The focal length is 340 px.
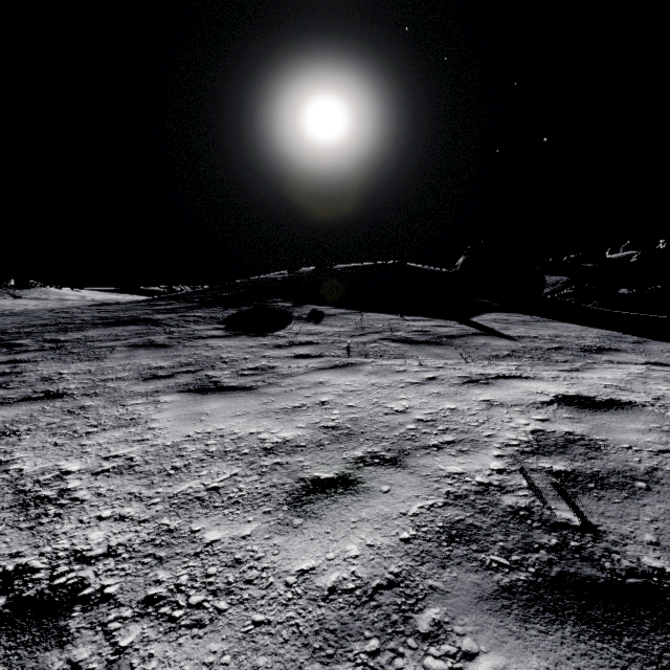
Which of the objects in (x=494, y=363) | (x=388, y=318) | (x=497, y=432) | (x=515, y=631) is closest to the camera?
(x=515, y=631)

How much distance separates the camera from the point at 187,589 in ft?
4.25

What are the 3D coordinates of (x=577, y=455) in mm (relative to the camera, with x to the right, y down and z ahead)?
(1455, 726, 2012)

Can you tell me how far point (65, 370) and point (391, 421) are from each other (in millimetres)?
5916

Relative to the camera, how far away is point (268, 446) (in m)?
2.47

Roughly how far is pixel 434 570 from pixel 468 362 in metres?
4.35

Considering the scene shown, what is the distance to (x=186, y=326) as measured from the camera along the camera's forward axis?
32.1 feet

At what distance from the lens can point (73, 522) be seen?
1.78m

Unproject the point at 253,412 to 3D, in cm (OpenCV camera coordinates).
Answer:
(-79, 76, 325)

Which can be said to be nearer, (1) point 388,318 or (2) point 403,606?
(2) point 403,606

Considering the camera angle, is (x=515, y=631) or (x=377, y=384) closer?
(x=515, y=631)

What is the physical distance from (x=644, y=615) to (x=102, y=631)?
183 cm

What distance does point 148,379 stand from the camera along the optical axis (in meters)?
4.98

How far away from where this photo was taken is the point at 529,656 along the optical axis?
100cm

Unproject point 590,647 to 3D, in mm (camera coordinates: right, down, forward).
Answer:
(781, 954, 1022)

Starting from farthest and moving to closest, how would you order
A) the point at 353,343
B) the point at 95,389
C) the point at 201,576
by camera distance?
the point at 353,343, the point at 95,389, the point at 201,576

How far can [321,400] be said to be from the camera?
11.3 feet

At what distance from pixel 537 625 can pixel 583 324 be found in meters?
10.9

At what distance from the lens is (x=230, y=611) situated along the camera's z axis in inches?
46.8

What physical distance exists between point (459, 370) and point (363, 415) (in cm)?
200

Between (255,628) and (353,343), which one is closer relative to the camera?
(255,628)

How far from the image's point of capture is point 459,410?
2791mm

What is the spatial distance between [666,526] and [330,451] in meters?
1.70
